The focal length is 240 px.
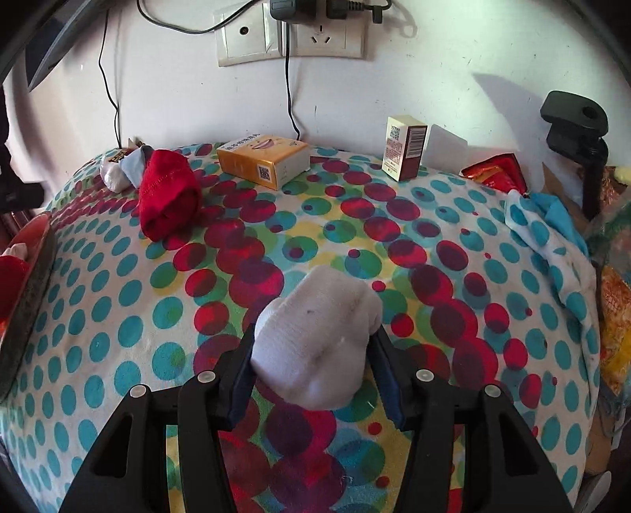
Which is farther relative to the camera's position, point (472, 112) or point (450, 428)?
point (472, 112)

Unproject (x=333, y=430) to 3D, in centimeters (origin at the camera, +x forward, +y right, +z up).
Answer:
(9.5, 0.8, -7.6)

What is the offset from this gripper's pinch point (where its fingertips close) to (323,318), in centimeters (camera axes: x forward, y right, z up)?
(-4.2, 0.2, 1.8)

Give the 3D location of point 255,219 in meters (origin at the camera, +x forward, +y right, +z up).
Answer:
(0.188, -0.048, 0.039)

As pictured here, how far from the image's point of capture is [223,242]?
0.173m

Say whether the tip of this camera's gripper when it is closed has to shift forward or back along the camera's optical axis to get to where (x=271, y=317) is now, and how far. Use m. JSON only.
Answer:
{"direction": "back", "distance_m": 0.041}

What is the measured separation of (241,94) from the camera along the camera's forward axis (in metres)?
0.234

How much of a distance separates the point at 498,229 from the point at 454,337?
0.133 metres

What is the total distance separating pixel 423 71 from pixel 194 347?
0.306 meters

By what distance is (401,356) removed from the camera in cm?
8.4

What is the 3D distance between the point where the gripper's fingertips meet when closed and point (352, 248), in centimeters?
6.7

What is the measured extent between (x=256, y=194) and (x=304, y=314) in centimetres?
15.7

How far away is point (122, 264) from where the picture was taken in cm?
16.3

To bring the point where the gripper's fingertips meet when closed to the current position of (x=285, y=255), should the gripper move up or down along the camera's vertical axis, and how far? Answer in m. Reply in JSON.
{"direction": "up", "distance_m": 0.044}

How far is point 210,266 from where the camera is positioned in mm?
159

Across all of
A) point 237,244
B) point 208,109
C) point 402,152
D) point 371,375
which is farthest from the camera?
point 208,109

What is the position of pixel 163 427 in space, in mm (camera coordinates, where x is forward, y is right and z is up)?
(59, -54, -57)

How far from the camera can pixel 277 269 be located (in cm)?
15.6

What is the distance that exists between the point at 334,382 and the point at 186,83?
373 mm

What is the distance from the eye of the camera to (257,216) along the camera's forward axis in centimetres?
19.1

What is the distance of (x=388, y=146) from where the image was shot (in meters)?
0.207

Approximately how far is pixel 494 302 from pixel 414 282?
0.064 meters

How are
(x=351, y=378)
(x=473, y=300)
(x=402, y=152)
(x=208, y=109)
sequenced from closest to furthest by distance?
(x=351, y=378), (x=473, y=300), (x=402, y=152), (x=208, y=109)

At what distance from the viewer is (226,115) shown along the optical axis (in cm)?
26.0

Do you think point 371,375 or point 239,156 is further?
point 239,156

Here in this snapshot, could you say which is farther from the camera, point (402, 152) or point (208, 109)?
point (208, 109)
